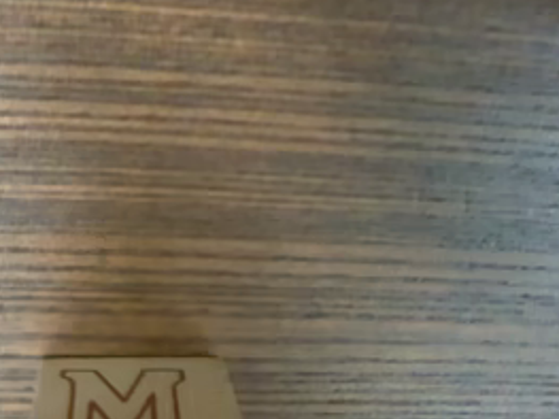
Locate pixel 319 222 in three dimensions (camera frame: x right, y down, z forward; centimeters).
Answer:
(0.6, 0.2, 11.3)

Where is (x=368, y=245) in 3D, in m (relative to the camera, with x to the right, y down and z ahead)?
(0.014, 0.006, 0.116)

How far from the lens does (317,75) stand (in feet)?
0.348

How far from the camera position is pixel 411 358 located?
0.125 metres

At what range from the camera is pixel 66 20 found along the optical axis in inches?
3.74

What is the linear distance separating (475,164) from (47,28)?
6.8cm

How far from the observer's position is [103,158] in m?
0.102

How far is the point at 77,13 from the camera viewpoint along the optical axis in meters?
0.095

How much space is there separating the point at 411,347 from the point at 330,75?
49 mm

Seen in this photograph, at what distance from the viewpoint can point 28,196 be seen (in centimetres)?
10.0

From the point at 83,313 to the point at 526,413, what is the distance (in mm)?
83

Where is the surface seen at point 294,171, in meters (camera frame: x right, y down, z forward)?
(0.002, -0.006, 0.109)

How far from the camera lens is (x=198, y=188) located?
0.107 m

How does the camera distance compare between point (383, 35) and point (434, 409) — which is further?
point (434, 409)

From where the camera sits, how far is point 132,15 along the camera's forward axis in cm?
9.7

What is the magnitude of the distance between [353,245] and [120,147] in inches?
1.61

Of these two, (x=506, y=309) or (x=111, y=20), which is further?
(x=506, y=309)

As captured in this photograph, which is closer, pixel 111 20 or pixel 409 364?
pixel 111 20

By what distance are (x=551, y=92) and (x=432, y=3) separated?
0.95 inches

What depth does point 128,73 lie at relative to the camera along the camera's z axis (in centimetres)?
9.9
